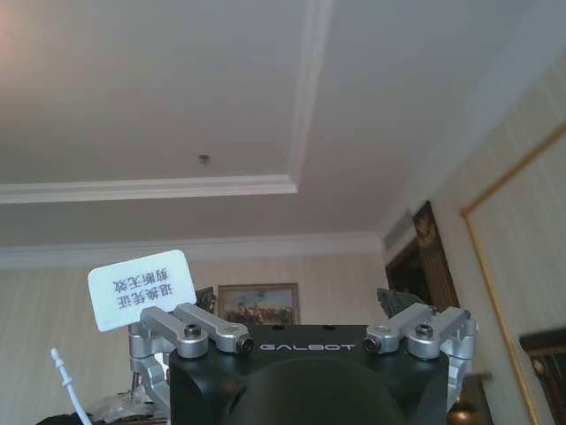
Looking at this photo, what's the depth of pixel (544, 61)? Roughly 160.3 cm.
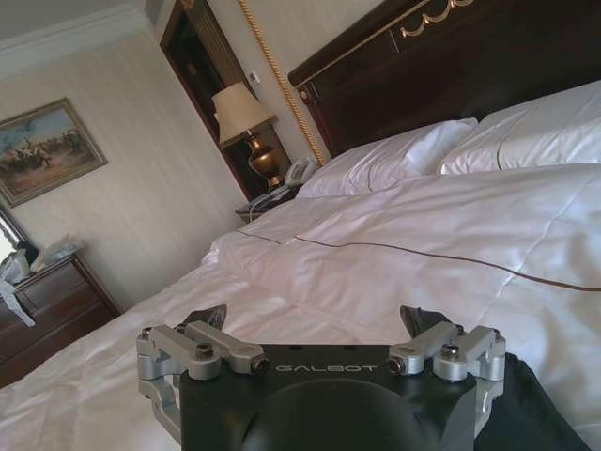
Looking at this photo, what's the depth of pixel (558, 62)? Roughly 110.9 cm.
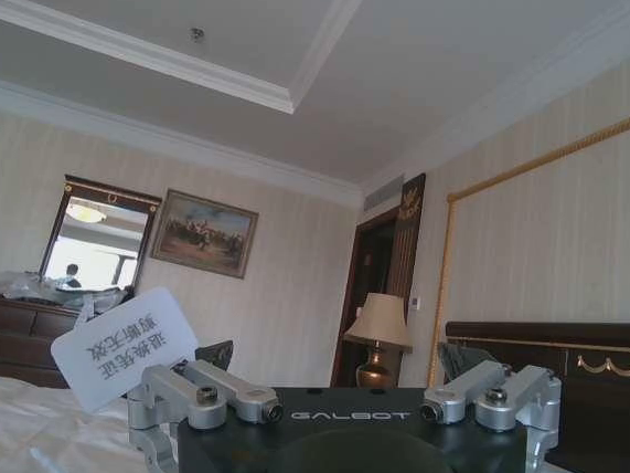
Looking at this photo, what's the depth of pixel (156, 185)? Roughly 374.0 cm.
